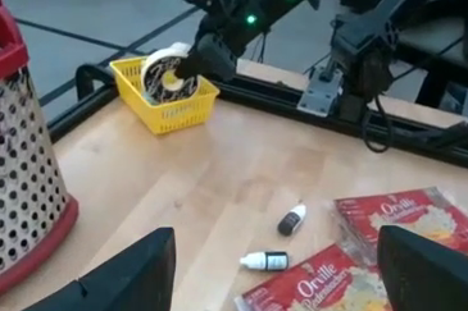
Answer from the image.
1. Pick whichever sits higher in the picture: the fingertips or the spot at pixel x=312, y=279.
the fingertips
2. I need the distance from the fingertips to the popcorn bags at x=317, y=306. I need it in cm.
approximately 30.2 centimetres
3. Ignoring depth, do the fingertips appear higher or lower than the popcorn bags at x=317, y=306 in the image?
higher
